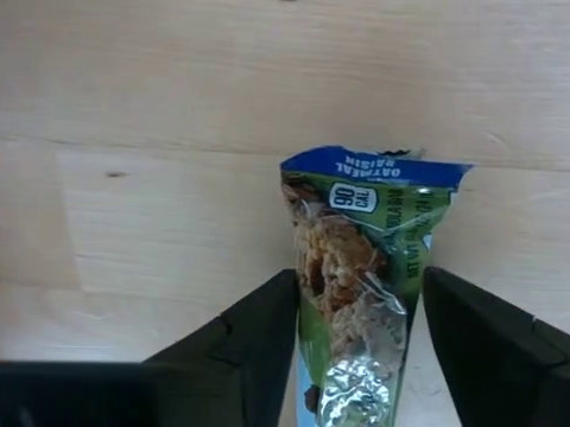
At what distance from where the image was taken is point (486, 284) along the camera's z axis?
0.113 metres

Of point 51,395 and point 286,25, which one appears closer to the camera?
point 51,395

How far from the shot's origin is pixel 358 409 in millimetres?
96

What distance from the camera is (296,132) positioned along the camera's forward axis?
10.6 cm

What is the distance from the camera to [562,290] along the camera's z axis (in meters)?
0.110

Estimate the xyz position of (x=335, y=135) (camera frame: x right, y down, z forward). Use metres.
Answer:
(0.014, -0.021, 0.104)

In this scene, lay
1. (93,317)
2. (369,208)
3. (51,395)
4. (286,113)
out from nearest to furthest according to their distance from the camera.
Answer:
1. (51,395)
2. (369,208)
3. (286,113)
4. (93,317)

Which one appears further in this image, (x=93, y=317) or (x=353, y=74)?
(x=93, y=317)

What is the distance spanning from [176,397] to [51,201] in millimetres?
104

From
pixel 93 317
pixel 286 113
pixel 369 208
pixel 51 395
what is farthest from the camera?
pixel 93 317

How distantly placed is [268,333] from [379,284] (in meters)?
0.029

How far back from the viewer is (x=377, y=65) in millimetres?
97

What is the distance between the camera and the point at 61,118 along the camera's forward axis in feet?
0.373

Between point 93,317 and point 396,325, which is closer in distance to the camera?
point 396,325

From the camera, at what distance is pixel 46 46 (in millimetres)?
107

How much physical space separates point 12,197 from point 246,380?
105mm

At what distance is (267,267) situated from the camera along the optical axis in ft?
0.395

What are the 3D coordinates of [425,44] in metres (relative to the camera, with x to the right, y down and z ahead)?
(0.035, -0.042, 0.093)

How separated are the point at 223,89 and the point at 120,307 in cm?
8.2

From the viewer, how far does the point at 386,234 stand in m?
0.083

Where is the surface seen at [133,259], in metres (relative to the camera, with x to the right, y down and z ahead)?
(-0.048, 0.015, 0.127)

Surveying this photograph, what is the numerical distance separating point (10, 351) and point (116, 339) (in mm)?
44

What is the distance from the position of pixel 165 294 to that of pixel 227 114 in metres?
0.064
